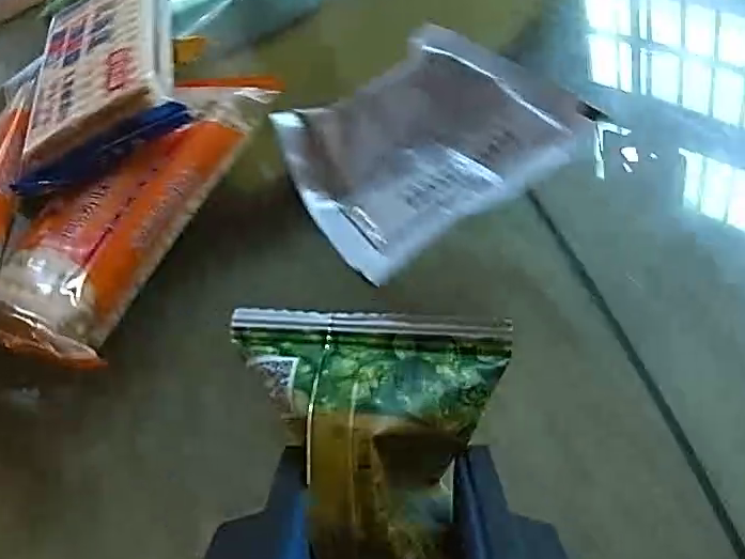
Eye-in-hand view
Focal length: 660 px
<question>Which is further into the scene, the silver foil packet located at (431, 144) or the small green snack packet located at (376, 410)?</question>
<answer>The silver foil packet</answer>
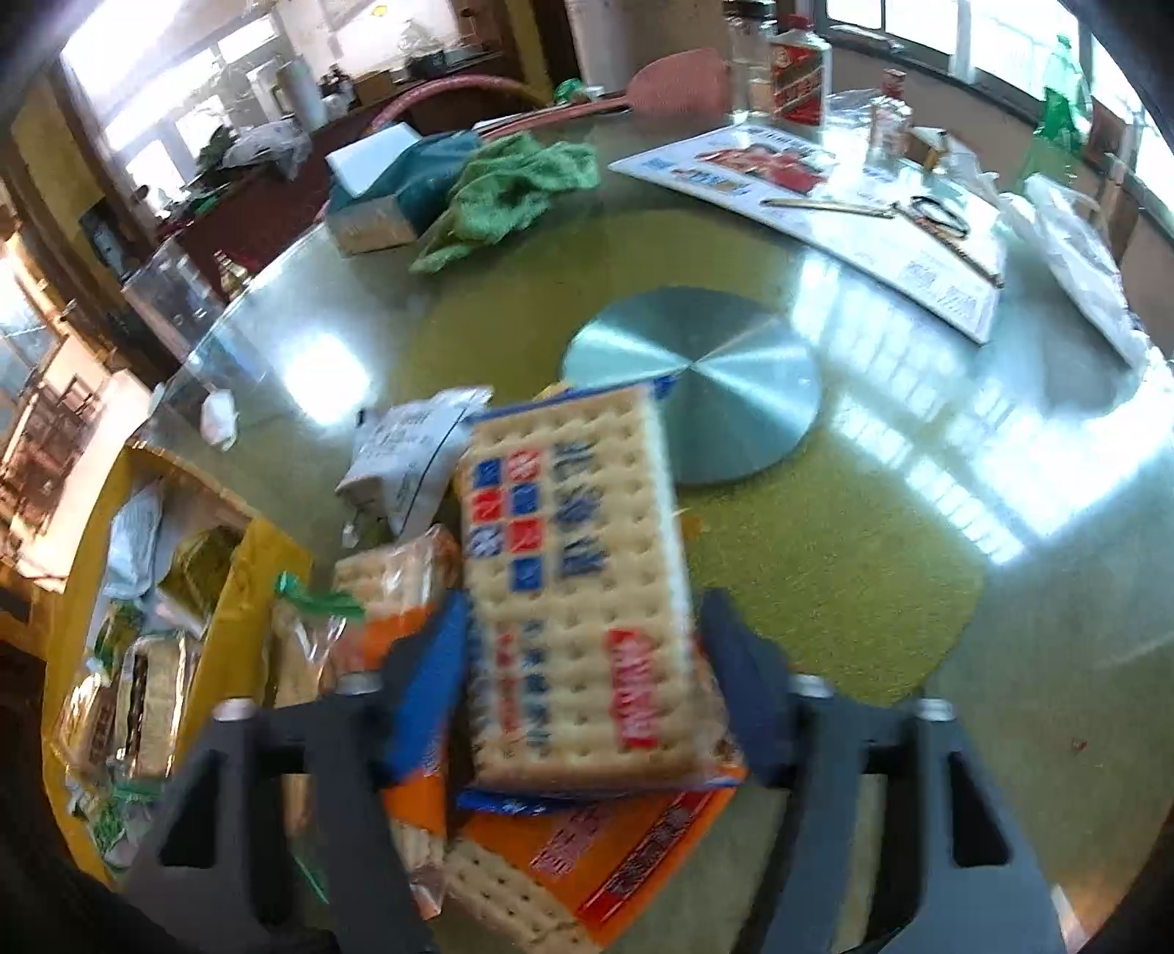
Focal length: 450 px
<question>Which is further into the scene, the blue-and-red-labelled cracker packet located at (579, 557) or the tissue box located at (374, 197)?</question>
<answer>The tissue box</answer>
